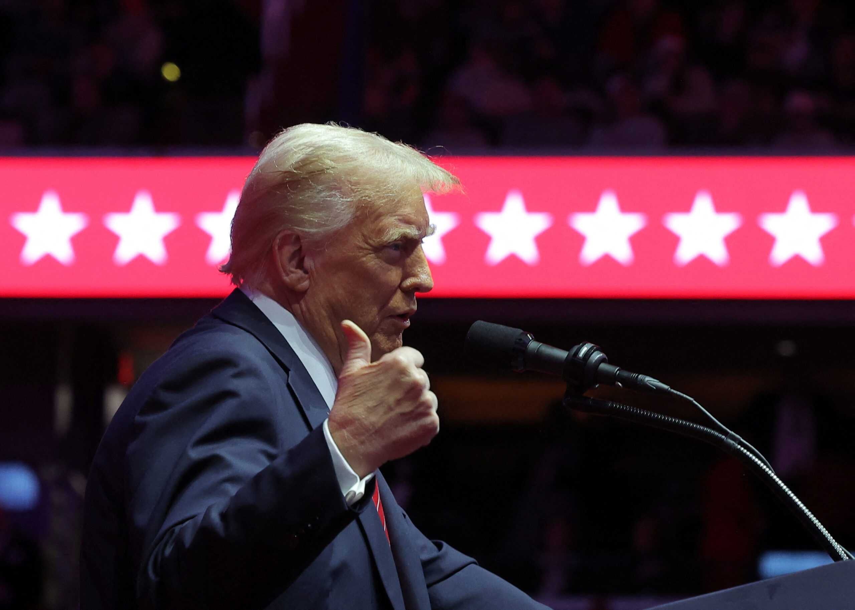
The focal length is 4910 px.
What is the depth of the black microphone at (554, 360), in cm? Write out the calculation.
Edges: (465, 337), (668, 388)
Real size parallel to the image plane ≈ 22.6 cm
Size in pixels = √((668 - 465)² + (388 - 337)²) = 209 px
Distance = focal length × real size / size in pixels = 4910 × 22.6 / 209 = 530.9 cm
